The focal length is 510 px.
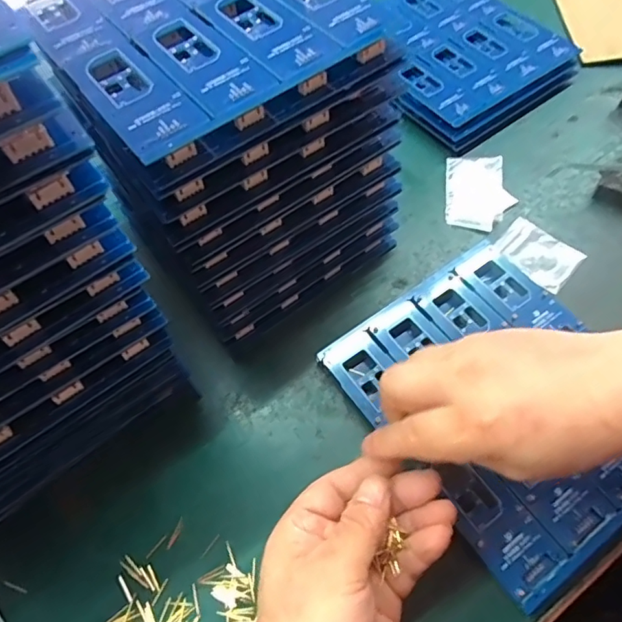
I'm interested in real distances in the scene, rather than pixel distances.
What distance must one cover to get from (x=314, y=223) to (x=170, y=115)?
0.422ft

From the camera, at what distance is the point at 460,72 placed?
18.92 inches

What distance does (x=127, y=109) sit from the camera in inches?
9.98

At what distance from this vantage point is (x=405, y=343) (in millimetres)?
359

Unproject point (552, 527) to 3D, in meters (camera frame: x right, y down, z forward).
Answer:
(0.139, 0.125, 0.296)

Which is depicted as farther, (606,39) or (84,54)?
(606,39)

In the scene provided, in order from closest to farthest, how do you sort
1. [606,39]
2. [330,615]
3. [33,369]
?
[330,615]
[33,369]
[606,39]

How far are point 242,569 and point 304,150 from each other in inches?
9.83

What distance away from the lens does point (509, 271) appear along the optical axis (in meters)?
0.39

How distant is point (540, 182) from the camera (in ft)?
1.45

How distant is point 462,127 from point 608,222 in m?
0.14

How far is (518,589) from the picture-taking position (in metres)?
0.28

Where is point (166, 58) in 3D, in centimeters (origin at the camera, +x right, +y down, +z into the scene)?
(-7.7, -13.5, 27.4)

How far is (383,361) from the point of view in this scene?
35.2 centimetres

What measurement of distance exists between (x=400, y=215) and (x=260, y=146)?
197 millimetres

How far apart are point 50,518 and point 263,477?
12.9cm

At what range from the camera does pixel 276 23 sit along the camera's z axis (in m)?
0.28

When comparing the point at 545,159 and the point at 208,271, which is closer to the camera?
the point at 208,271

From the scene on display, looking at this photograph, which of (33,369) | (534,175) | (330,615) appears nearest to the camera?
(330,615)

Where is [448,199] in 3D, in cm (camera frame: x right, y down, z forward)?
(11.6, -9.4, 43.7)

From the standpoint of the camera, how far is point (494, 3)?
52.8 centimetres

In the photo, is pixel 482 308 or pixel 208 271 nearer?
pixel 208 271

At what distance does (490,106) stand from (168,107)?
1.047 ft
